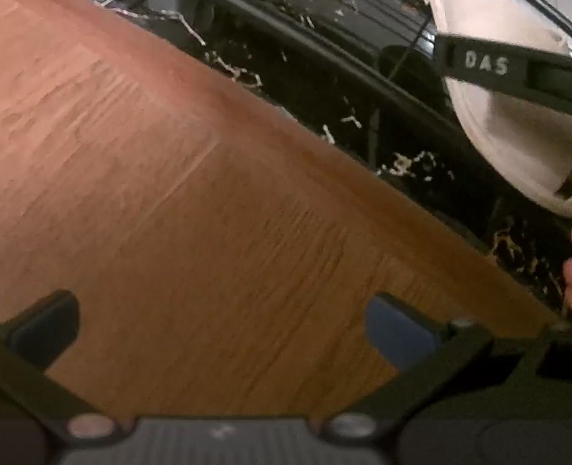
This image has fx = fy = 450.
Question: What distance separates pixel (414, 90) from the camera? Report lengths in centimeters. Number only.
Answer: 31.1

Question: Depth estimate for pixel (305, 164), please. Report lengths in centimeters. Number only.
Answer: 25.3

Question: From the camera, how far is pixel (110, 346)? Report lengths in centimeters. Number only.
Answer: 18.3

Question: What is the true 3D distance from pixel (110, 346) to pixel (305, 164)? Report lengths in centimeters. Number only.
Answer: 14.5

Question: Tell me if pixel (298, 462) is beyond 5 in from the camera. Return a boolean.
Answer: False

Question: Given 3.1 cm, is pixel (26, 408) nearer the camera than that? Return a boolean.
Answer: False

